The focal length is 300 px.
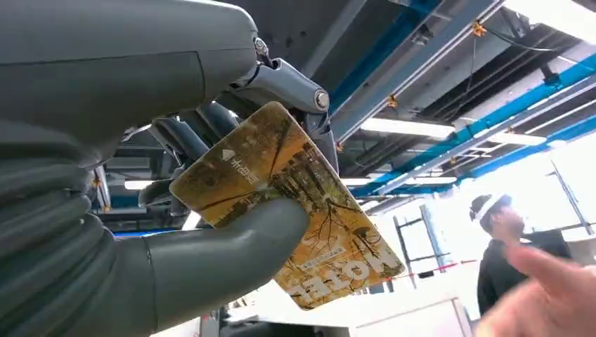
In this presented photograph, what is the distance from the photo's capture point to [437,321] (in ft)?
1.50

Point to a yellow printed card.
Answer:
(329, 230)

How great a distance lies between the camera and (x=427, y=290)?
1.567 ft

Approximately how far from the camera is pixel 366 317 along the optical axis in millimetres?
421
